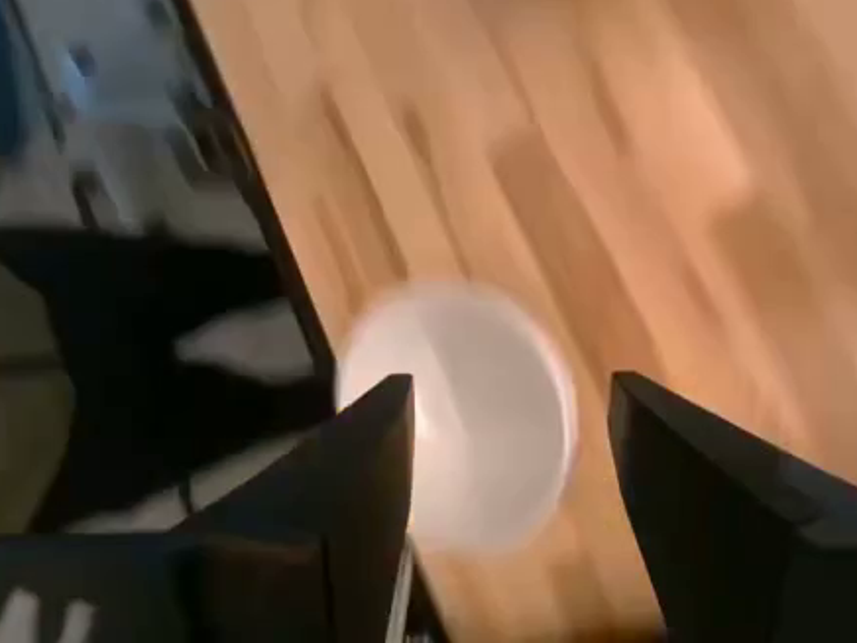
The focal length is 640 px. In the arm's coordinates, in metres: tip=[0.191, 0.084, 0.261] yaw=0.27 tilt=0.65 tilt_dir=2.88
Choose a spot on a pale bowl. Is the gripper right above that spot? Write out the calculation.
Pale bowl: pixel (476, 408)
Going straight down, the gripper lands at: (759, 307)
Gap right in the picture ≈ -0.162 m
Gap up in the picture ≈ -0.070 m
Picture right, in the arm's axes = (cos(yaw), sin(yaw)) = (cos(0.27), sin(0.27)) = (0.964, 0.267)
Picture up, in the arm's axes = (-sin(yaw), cos(yaw)) = (-0.267, 0.964)
Move = gap right × picture right + gap up × picture up = -0.162 × (0.964, 0.267) + (-0.070) × (-0.267, 0.964) = (-0.137, -0.111) m
Goal = tip + move = (0.191, 0.084) + (-0.137, -0.111) = (0.054, -0.027) m
Length of the move = √((-0.137)² + (-0.111)²) = 0.176 m
Lined up (within 0.02 m)? 0.176 ≥ 0.02, so no
